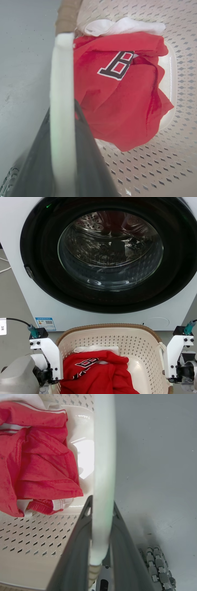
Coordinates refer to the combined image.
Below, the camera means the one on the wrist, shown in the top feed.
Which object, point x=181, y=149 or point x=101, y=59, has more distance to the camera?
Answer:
point x=181, y=149
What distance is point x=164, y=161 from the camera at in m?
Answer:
0.262
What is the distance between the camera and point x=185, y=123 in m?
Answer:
0.313
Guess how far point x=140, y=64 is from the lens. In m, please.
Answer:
0.220
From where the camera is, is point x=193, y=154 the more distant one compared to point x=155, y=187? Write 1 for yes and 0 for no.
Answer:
1
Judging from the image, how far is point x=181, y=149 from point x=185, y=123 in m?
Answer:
0.056
